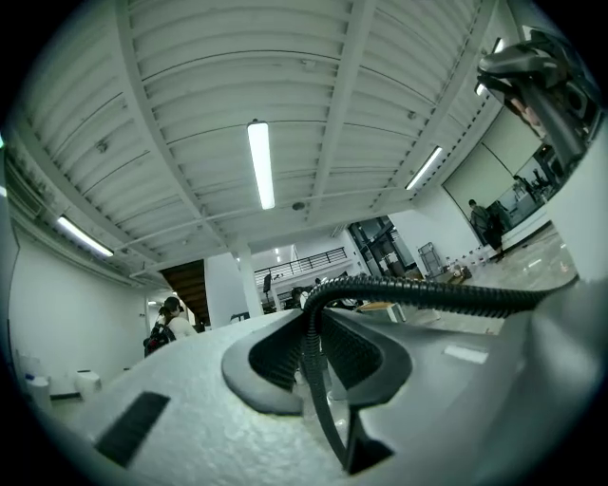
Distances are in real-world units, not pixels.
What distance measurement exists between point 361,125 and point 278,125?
1.128 m

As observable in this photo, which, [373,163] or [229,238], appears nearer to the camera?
[373,163]

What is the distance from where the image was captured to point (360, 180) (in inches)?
104.86

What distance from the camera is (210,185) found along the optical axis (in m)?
1.661

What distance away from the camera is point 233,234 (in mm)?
2786

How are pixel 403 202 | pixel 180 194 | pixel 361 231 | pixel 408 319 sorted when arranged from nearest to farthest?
pixel 180 194 → pixel 408 319 → pixel 403 202 → pixel 361 231

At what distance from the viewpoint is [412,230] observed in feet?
14.786

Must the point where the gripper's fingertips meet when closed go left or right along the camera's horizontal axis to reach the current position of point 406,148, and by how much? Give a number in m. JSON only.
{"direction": "right", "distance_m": 1.859}

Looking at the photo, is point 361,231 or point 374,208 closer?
point 374,208

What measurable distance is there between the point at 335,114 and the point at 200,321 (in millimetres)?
5685

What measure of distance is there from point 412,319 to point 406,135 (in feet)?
11.619

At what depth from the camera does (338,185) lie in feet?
8.522

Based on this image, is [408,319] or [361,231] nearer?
[408,319]

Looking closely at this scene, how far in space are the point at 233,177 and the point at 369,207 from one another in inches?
132.99

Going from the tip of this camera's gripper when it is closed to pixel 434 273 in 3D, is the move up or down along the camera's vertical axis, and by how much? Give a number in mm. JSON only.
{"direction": "down", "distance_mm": 1108}

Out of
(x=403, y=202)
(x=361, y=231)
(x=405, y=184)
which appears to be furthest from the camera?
(x=361, y=231)

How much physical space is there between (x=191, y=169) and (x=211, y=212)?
834 mm

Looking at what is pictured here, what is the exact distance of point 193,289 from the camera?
3.096 meters

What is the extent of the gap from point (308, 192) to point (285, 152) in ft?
2.998

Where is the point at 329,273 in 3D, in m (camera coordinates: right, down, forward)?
(1.030, 1.666, 6.935)

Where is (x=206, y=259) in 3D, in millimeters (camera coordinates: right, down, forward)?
(-2167, 414, 2668)

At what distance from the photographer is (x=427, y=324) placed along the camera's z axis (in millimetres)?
1826

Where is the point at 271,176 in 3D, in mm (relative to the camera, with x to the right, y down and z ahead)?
(-430, -747, 1552)

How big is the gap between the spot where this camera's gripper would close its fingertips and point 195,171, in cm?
210.2

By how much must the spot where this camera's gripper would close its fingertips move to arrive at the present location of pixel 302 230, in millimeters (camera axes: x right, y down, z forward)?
(-135, -277, 3025)

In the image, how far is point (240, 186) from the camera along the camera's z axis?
188.7 centimetres

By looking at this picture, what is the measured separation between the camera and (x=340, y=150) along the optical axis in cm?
189.4
